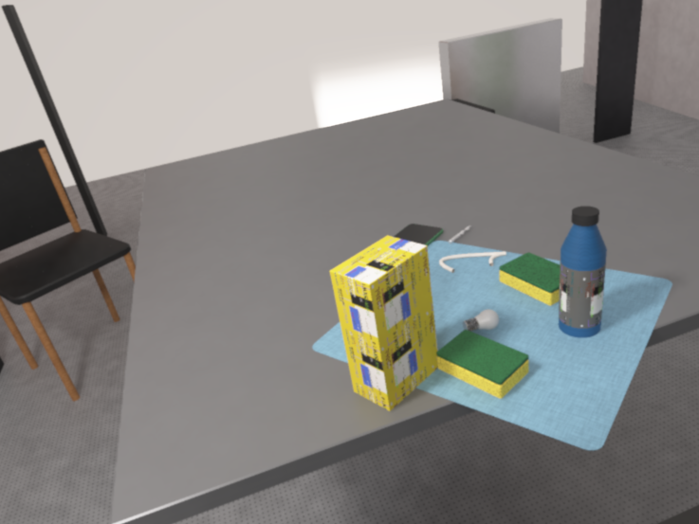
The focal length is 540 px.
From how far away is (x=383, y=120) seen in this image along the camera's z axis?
6.122 feet

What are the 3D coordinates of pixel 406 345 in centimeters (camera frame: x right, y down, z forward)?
(6.6, 9.6, 61.8)

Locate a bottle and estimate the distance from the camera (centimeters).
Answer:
[582, 276], 64.6 centimeters

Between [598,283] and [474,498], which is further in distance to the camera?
[474,498]

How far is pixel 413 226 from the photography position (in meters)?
1.04

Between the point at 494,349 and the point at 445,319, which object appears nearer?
the point at 494,349

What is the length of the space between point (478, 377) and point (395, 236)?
0.44m

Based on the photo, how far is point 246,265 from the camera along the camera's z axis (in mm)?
1030

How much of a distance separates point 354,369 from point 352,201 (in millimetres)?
655

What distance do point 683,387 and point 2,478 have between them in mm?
2127

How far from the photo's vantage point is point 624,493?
1.32m

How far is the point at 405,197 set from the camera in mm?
1209

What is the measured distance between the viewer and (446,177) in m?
1.28

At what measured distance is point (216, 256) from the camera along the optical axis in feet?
3.57

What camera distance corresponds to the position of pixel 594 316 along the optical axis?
0.67 m

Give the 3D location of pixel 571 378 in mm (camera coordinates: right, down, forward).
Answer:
(260, 137, 626)

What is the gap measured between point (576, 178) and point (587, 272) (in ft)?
1.90

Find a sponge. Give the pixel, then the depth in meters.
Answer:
(533, 277), 0.782 meters

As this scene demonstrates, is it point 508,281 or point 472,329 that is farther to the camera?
point 508,281

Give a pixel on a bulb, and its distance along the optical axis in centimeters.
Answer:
(482, 321), 71.9 centimeters
